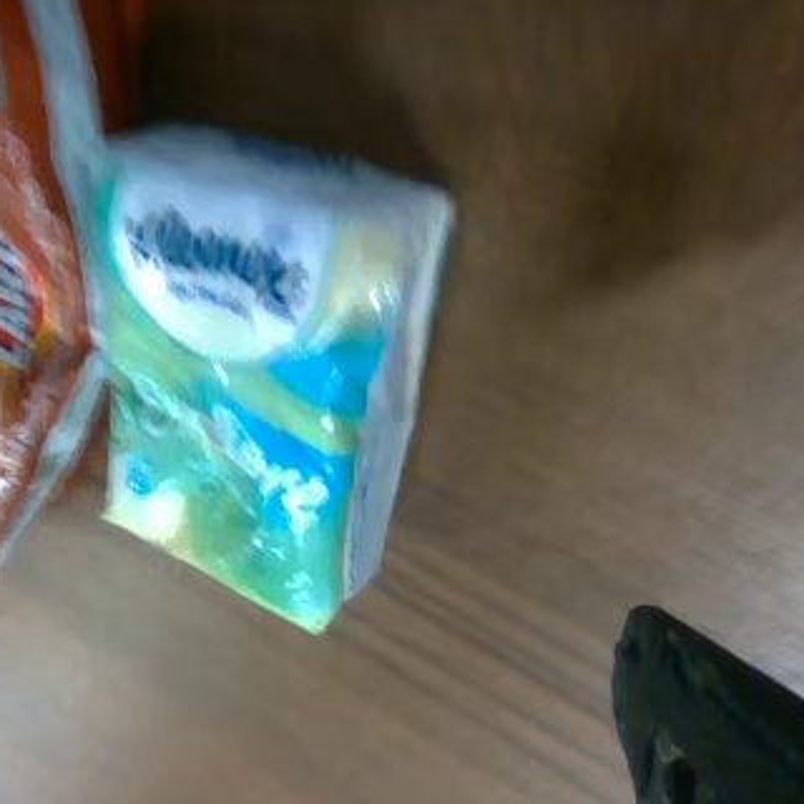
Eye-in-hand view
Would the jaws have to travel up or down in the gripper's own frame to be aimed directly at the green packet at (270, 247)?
up
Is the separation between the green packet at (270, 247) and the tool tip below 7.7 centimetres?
yes
